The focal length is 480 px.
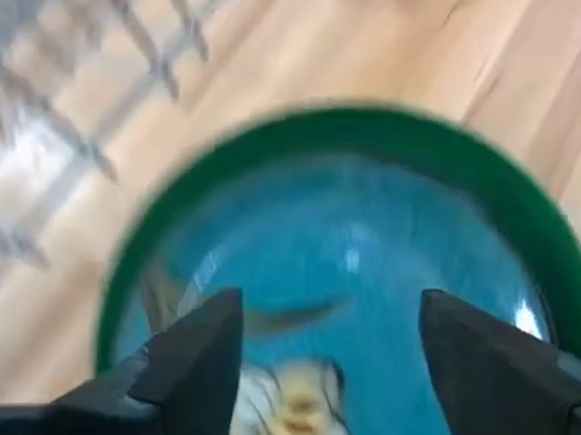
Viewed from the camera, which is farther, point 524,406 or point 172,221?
point 172,221

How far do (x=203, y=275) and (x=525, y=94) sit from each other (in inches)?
9.03

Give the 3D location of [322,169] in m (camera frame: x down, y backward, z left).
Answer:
(-0.027, -0.268, -0.018)

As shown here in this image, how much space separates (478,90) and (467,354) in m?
0.268

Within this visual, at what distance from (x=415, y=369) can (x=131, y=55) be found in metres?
0.330

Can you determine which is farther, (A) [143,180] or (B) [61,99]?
(B) [61,99]

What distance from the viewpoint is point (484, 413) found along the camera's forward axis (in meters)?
0.078

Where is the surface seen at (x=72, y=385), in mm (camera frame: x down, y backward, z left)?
(103, -288, 133)

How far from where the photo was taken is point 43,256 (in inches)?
13.10

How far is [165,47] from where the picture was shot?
0.392m

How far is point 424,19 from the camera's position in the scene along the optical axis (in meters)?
0.345

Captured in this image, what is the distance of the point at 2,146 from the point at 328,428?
1.118 ft

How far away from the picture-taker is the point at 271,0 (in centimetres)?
38.7

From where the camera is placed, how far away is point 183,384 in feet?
0.208

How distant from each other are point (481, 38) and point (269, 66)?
15.0 centimetres

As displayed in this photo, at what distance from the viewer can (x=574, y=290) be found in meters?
0.215

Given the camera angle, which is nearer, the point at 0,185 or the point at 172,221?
the point at 172,221

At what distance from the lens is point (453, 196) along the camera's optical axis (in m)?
0.243

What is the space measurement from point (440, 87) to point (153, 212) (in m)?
0.202

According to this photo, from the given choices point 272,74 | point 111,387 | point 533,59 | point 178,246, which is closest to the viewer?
point 111,387

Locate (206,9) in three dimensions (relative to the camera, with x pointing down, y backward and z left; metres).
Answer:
(-0.174, -0.399, 0.070)

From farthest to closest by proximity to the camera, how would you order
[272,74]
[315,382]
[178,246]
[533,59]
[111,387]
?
1. [272,74]
2. [533,59]
3. [178,246]
4. [315,382]
5. [111,387]

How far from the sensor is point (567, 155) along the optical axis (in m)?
0.280
